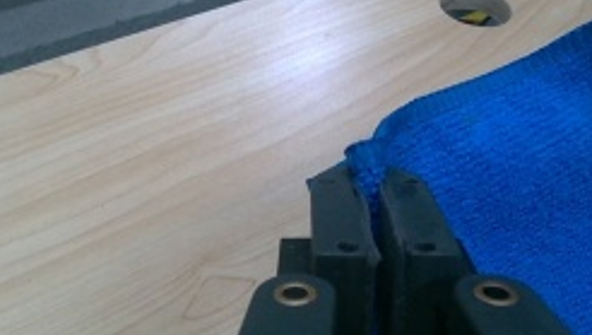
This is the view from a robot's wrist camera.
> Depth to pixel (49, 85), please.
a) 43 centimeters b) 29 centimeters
b
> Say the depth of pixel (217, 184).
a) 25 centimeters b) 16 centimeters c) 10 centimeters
a
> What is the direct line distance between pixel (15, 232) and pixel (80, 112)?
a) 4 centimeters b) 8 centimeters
b
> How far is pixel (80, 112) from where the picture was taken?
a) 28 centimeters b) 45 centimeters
a
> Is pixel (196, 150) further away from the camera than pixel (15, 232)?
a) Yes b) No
a
